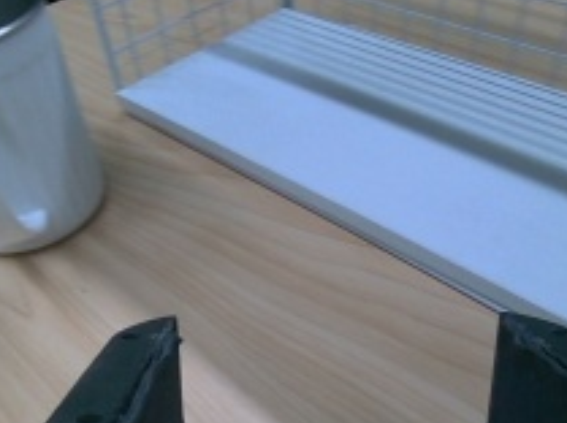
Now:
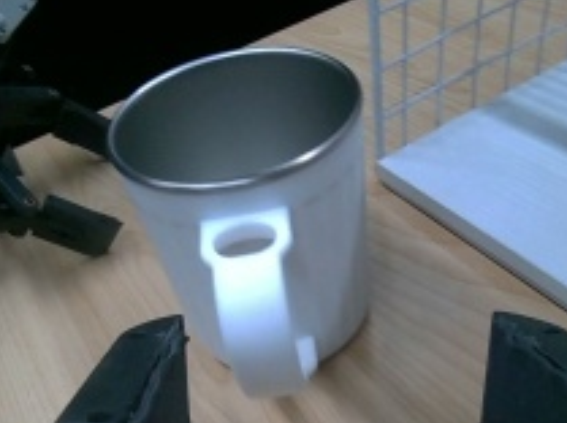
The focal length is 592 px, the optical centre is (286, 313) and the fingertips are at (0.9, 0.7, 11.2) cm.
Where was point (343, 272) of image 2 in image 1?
[58, 150]
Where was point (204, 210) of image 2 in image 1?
out of view
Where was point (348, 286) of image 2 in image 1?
[66, 163]
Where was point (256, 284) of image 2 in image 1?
out of view
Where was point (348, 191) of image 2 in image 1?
[44, 74]
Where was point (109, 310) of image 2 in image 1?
out of view
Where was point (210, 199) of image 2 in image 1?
out of view
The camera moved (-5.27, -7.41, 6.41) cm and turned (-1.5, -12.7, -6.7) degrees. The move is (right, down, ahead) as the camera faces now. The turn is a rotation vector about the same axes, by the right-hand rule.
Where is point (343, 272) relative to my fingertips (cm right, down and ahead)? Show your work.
Match in image 1: (58, 150)
Lens distortion: small
Without the rotation = (58, 150) rotated by (1.5, 12.7, 6.7) degrees = (218, 126)
Shift in y = 126 - 272 = -146 px
Pixels from centre = 126 - 313 = -187 px
Depth = (focal length · move down - pixels from centre · move ahead) / shift = (592 · (-7.41) - (-187) · 6.41) / (-146) = (-4386.72 - (-1198.67)) / (-146) = -3188.05 / (-146) = 21.8 cm
Right of the camera = (x - centre x) · depth / focal length = (343 - 286) · 21.8 / 592 = 2.1 cm
Down from the camera = (y - centre y) · depth / focal length = (272 - 313) · 21.8 / 592 = -1.5 cm
Offset = (right, down, depth) - fingertips = (2.1, -1.5, 21.8) - (0.9, 0.7, 11.2) = (1.2, -2.2, 10.6) cm
Is that point where the fingertips would close? no
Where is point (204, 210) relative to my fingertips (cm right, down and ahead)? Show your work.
Match in image 1: out of view, so can't triangulate
Estimated depth ≈ 17.4 cm
Right of the camera = (x - centre x) · depth / focal length = (204 - 286) · 17.4 / 592 = -2.4 cm
Down from the camera = (y - centre y) · depth / focal length = (210 - 313) · 17.4 / 592 = -3.0 cm
Offset = (right, down, depth) - fingertips = (-2.4, -3.0, 17.4) - (0.9, 0.7, 11.2) = (-3.3, -3.7, 6.2) cm
Is that point where the fingertips would close? no
